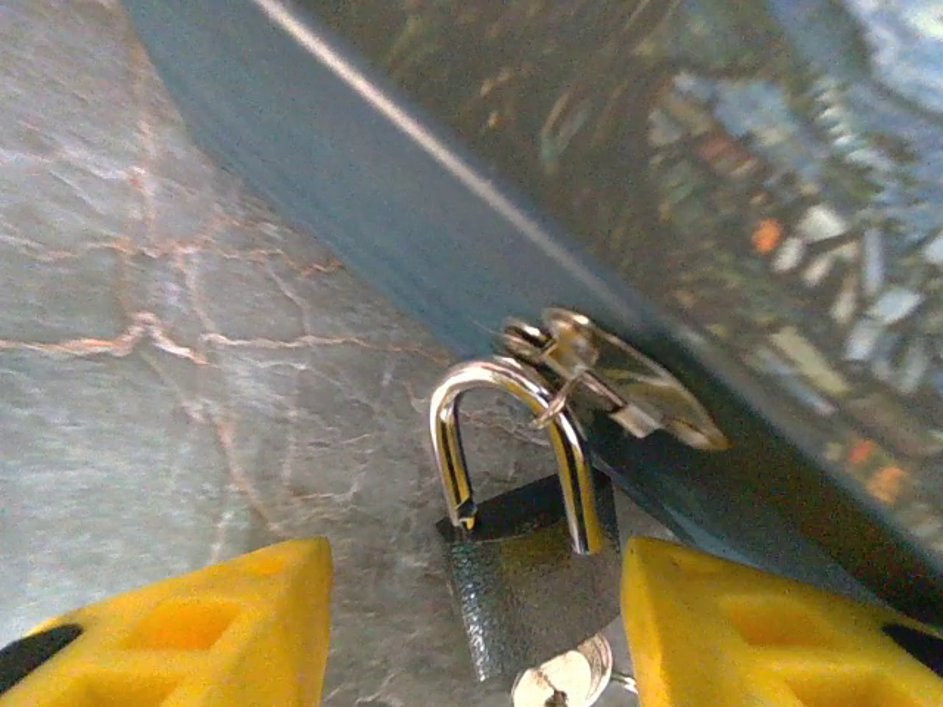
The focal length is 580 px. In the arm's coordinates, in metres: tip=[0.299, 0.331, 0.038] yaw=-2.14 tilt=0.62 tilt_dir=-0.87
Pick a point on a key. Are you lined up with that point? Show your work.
Key: at (565, 681)
Spot straight below the gripper: (479, 565)
Error right in the picture ~ 0.021 m
Error up in the picture ~ -0.027 m
Picture right, in the arm's axes = (cos(yaw), sin(yaw)) = (cos(-2.14), sin(-2.14)) = (-0.539, -0.842)
Picture up, in the arm's axes = (-sin(yaw), cos(yaw)) = (0.842, -0.539)
Move = error right * picture right + error up * picture up = 0.021 * (-0.539, -0.842) + (-0.027) * (0.842, -0.539) = (-0.034, -0.003) m
Target = tip + move = (0.299, 0.331) + (-0.034, -0.003) = (0.265, 0.328) m
Distance to move = sqrt((-0.034)**2 + (-0.003)**2) = 0.034 m
Lined up (within 0.02 m)? 0.034 >= 0.02, so no
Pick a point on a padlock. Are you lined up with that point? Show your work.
Padlock: at (534, 597)
Spot straight below the gripper: (479, 565)
Error right in the picture ~ 0.010 m
Error up in the picture ~ -0.006 m
Picture right, in the arm's axes = (cos(yaw), sin(yaw)) = (cos(-2.14), sin(-2.14)) = (-0.539, -0.842)
Picture up, in the arm's axes = (-sin(yaw), cos(yaw)) = (0.842, -0.539)
Move = error right * picture right + error up * picture up = 0.010 * (-0.539, -0.842) + (-0.006) * (0.842, -0.539) = (-0.010, -0.005) m
Target = tip + move = (0.299, 0.331) + (-0.010, -0.005) = (0.289, 0.326) m
Distance to move = sqrt((-0.010)**2 + (-0.005)**2) = 0.011 m
Lined up (within 0.02 m)? 0.011 < 0.02, so yes
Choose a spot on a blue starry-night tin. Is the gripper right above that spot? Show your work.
Blue starry-night tin: at (619, 192)
Spot straight below the gripper: (479, 565)
Error right in the picture ~ 0.001 m
Error up in the picture ~ 0.042 m
Picture right, in the arm's axes = (cos(yaw), sin(yaw)) = (cos(-2.14), sin(-2.14)) = (-0.539, -0.842)
Picture up, in the arm's axes = (-sin(yaw), cos(yaw)) = (0.842, -0.539)
Move = error right * picture right + error up * picture up = 0.001 * (-0.539, -0.842) + 0.042 * (0.842, -0.539) = (0.035, -0.023) m
Target = tip + move = (0.299, 0.331) + (0.035, -0.023) = (0.334, 0.308) m
Distance to move = sqrt(0.035**2 + (-0.023)**2) = 0.042 m
Lined up (within 0.02 m)? 0.042 >= 0.02, so no
